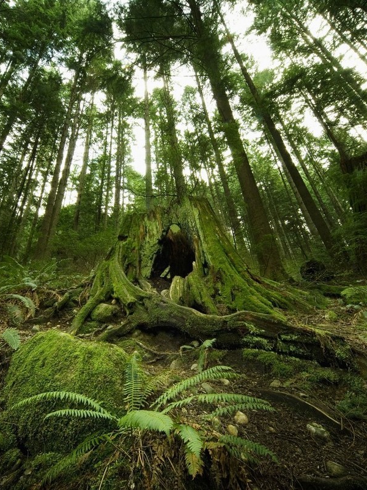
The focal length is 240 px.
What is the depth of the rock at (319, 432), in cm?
177.0
